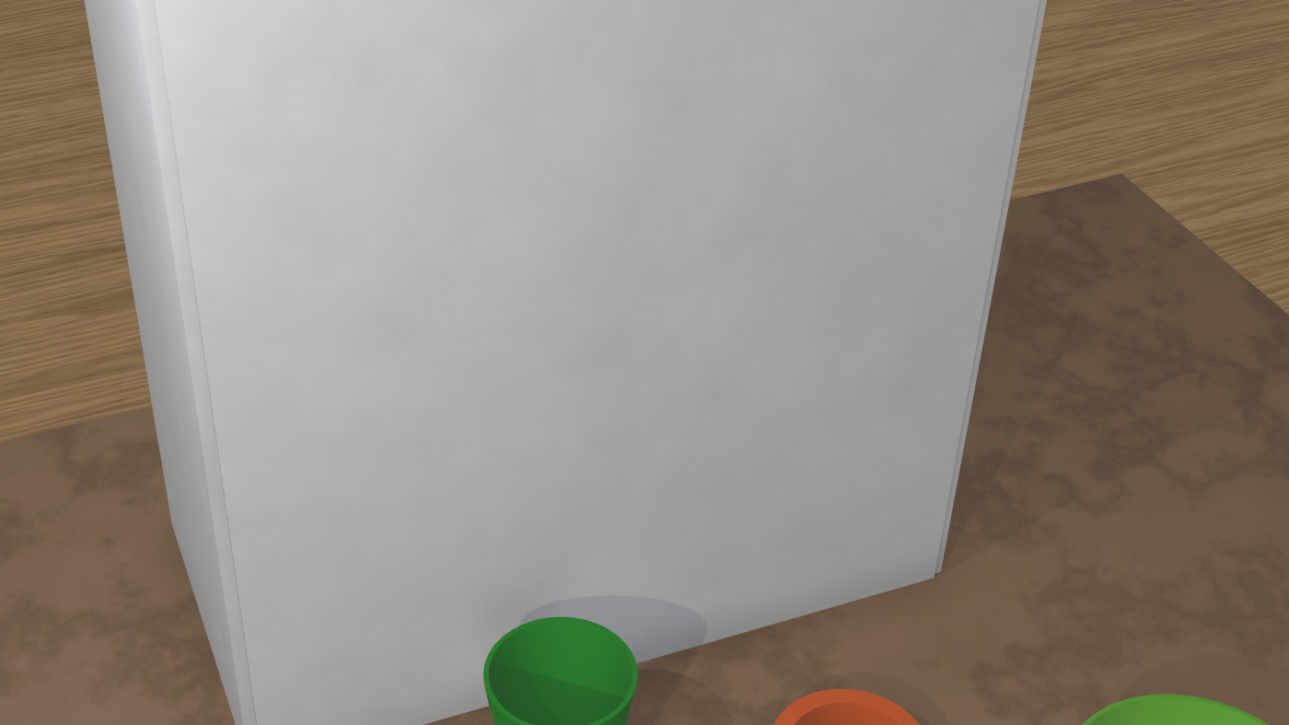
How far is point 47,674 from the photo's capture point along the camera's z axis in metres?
1.185

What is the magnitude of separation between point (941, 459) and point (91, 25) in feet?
1.916

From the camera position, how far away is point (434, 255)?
952 millimetres

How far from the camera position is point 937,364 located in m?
1.153

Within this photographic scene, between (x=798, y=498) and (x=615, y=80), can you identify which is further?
(x=798, y=498)

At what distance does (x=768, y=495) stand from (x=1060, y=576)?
0.251 metres

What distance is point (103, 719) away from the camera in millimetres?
1158

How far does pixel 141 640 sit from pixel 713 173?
0.508 meters

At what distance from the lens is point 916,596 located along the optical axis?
1267 mm

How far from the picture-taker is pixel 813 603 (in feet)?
4.086

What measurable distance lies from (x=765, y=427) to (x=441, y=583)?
214mm

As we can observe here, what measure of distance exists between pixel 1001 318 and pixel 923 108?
525 mm

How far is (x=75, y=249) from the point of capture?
9.601ft

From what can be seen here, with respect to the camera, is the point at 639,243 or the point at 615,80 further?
the point at 639,243

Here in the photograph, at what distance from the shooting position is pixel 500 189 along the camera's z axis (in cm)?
94.4

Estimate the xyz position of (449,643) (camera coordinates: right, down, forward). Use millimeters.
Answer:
(-118, 170, 1129)

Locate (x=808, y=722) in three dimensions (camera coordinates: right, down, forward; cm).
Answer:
(10.2, 22.4, 115.9)

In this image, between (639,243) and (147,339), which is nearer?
(639,243)

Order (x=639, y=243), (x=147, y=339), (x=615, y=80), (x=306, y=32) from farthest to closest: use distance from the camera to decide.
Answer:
(x=147, y=339), (x=639, y=243), (x=615, y=80), (x=306, y=32)

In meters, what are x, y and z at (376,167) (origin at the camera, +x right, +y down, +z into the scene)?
(-0.130, -0.095, 0.908)

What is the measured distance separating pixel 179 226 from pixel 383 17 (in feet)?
0.462

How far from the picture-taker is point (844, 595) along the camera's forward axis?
1.254m

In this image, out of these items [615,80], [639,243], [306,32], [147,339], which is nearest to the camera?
[306,32]
